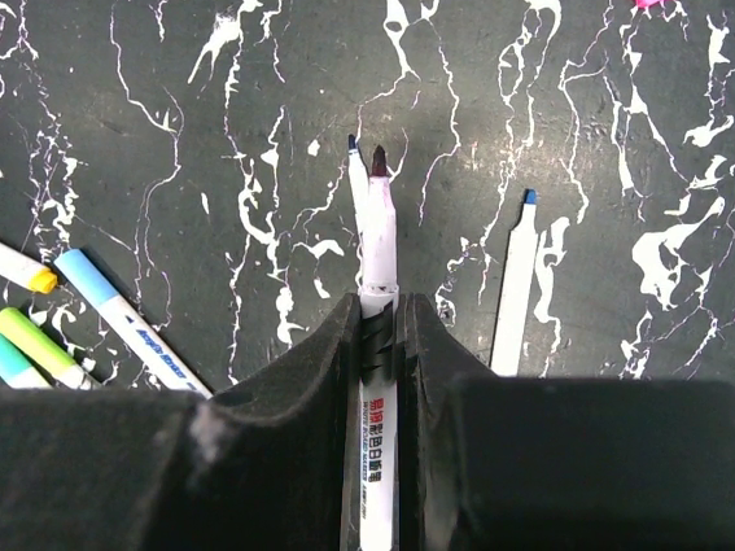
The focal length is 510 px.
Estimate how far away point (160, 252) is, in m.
0.25
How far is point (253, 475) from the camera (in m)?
0.04
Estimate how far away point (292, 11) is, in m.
0.23
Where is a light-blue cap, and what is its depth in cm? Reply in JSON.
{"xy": [11, 362], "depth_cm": 25.3}
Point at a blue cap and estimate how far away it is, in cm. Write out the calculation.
Pixel: (74, 265)
Endpoints: (64, 253), (106, 300)
Apparent size = sqrt((106 - 64)^2 + (300 - 253)^2) = 63 px
True size: about 3.0 cm
Distance from the camera = focal length * true size / apparent size = 510 * 3.0 / 63 = 24.3 cm
